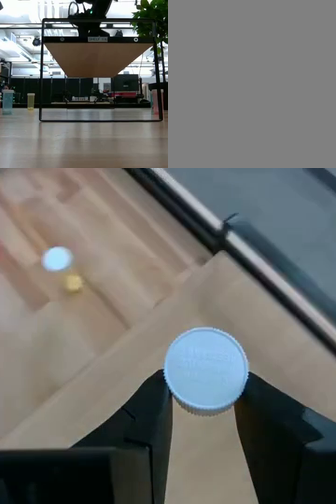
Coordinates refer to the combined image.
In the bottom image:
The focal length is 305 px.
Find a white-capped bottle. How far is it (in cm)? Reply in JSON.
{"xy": [206, 370], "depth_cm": 9.8}
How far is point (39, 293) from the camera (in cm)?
35.7
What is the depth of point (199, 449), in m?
0.182
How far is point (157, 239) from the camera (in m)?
0.383
